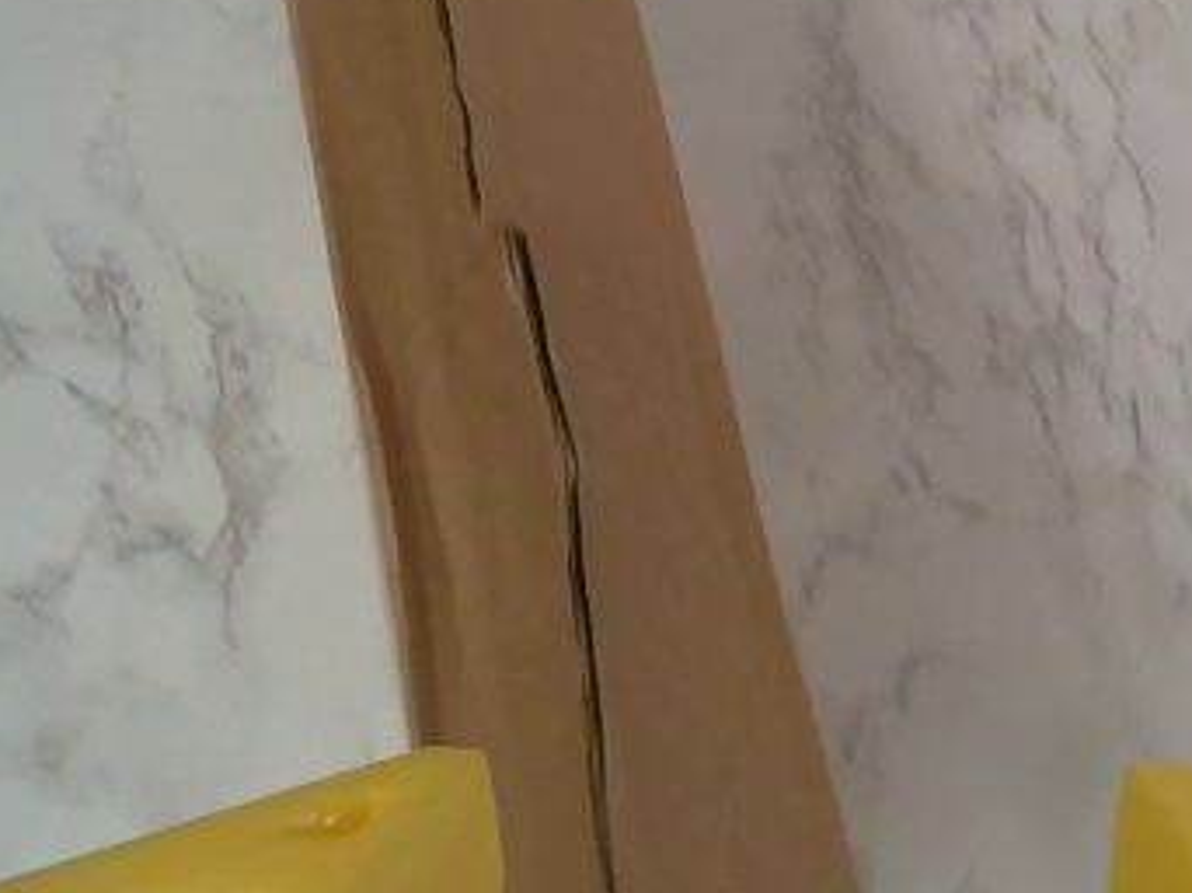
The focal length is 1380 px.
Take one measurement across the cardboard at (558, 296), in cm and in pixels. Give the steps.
Actual span ≈ 5.3 cm
Endpoints: (348, 346), (697, 263)
Span in the image = √((697 − 348)² + (346 − 263)²) = 359 px
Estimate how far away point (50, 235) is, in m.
0.356
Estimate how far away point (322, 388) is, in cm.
35.6
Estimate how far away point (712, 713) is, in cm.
18.5
